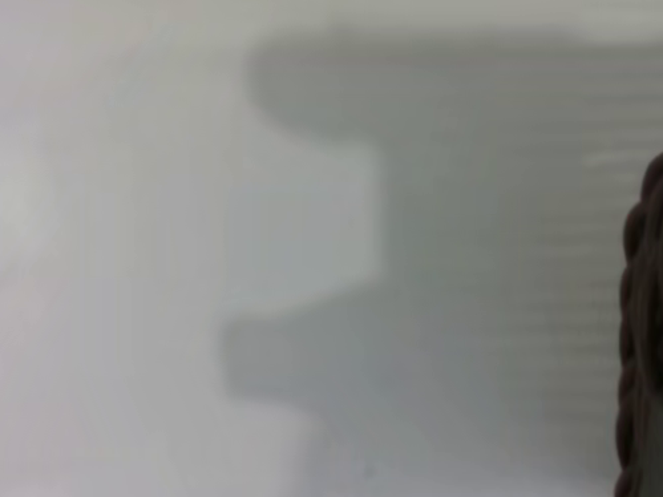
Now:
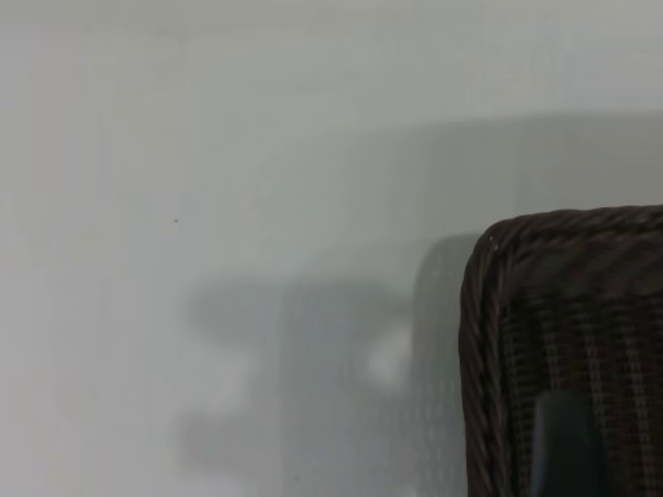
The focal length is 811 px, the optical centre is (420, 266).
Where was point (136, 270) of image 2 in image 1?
[93, 67]
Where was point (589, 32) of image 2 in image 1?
out of view
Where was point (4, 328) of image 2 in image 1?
out of view
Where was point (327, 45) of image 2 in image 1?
out of view
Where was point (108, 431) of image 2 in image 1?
[46, 353]
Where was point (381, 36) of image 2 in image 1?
out of view
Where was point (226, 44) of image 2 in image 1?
out of view
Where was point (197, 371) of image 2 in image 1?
[202, 263]
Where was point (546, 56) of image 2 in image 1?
out of view
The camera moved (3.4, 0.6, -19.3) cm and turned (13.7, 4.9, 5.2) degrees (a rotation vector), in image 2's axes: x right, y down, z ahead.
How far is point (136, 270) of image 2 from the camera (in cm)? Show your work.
Match in image 1: (93, 67)
Lens distortion: small
With the camera's turn undone = (93, 67) rotated by (-13.7, -4.9, -5.2) degrees = (10, 295)
Disparity in x = 10 − 136 = -126 px
Pixels from centre = 10 − 420 = -410 px
Depth = (focal length × move right − pixels from centre × move ahead) ÷ disparity = (811 × 3.4 − (-410) × (-19.3)) ÷ (-126) = (2757.4 − 7913) ÷ (-126) = -5155.6 ÷ (-126) = 40.9 cm
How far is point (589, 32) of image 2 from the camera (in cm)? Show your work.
Match in image 1: out of view, so can't triangulate
Depth by eye ≈ 45.5 cm
